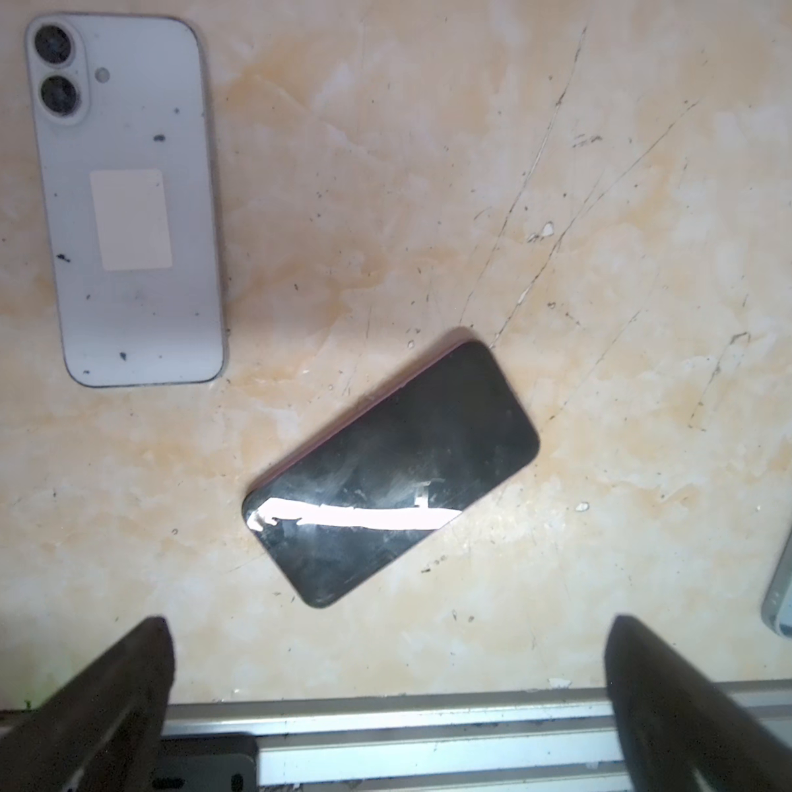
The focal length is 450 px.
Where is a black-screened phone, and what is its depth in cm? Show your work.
Position in the image: (389, 472)
Edge pixels: (272, 560), (509, 383)
Span in the image = √((509 - 272)² + (560 - 383)²) = 296 px
Actual span ≈ 14.6 cm
Depth = focal length × actual span / span in the image = 450 × 14.6 / 296 = 22.2 cm
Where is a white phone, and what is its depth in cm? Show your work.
Position in the image: (129, 205)
Edge pixels: (44, 204), (212, 190)
Span in the image = √((212 - 44)² + (204 - 190)²) = 169 px
Actual span ≈ 7.0 cm
Depth = focal length × actual span / span in the image = 450 × 7.0 / 169 = 18.6 cm
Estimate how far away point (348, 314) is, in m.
0.22
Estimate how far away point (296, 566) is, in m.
0.23
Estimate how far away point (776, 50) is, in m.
0.23
